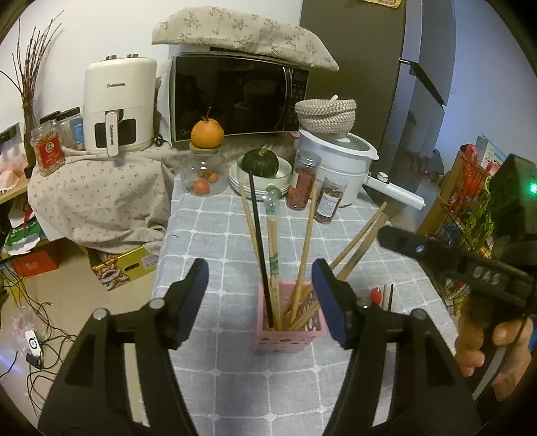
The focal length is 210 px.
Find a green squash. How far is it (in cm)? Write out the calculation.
Location: (261, 162)
Endpoints: (243, 156), (278, 168)
Apparent size = √((278 - 243)² + (168 - 156)²) = 37 px
Real size ≈ 9.7 cm
Distance from the camera = focal length × real size / apparent size = 210 × 9.7 / 37 = 55.1 cm
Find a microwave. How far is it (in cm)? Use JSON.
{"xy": [250, 93], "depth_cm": 53.2}
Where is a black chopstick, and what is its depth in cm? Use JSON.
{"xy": [260, 242], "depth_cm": 22.2}
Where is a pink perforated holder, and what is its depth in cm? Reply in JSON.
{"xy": [269, 341], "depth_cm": 20.5}
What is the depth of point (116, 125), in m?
0.388
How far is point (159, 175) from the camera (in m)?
0.528
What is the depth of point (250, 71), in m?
0.490
